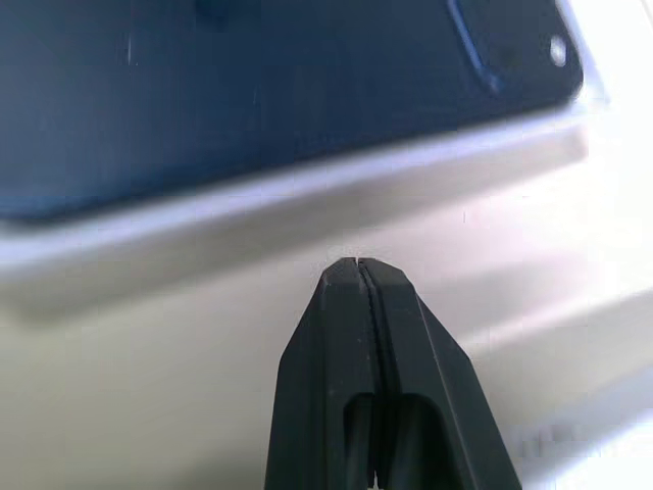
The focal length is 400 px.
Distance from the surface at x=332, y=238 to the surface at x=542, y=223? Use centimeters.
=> ~7.8 centimeters
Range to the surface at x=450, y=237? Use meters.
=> ~0.120 meters
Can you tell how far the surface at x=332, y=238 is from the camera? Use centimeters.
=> ~10.4 centimeters
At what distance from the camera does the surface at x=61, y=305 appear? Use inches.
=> ~3.7 inches
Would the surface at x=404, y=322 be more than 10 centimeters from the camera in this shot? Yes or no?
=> no
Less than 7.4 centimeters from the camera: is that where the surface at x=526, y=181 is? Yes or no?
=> no
